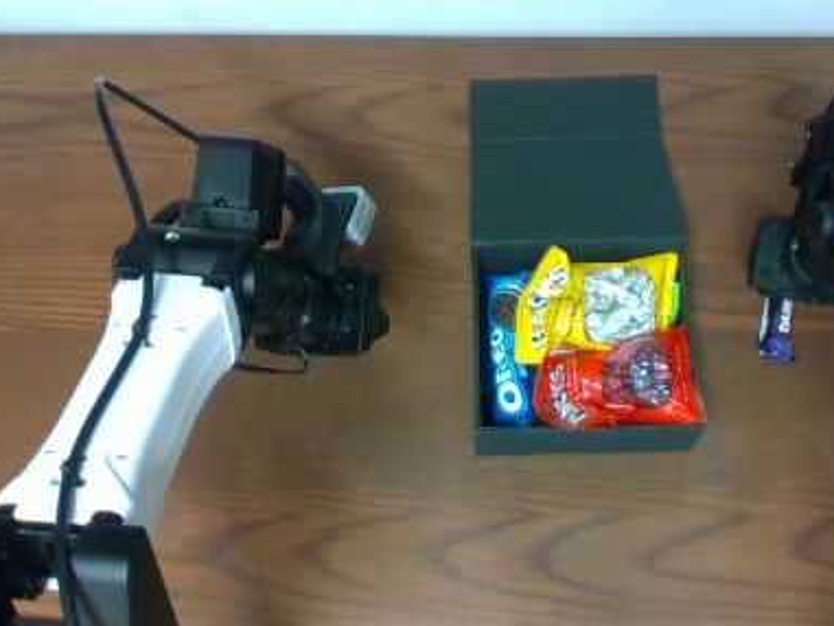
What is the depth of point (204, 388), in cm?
56.5
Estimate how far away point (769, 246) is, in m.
0.89
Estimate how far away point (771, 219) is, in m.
0.89
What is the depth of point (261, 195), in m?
0.67
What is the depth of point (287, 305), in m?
0.70
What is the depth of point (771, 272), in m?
0.89
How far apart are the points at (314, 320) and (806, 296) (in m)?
0.44
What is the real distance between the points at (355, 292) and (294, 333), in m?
0.06
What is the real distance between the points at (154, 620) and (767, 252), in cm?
62.1
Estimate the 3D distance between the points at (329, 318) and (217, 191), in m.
0.13
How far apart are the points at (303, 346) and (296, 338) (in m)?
0.03
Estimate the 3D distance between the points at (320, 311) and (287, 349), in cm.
6.3
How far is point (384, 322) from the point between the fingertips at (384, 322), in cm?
1.0
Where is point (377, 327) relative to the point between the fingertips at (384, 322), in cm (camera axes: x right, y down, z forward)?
-0.3, 0.5, -2.1
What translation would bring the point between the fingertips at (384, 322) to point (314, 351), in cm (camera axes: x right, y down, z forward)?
-4.3, 2.8, -8.2
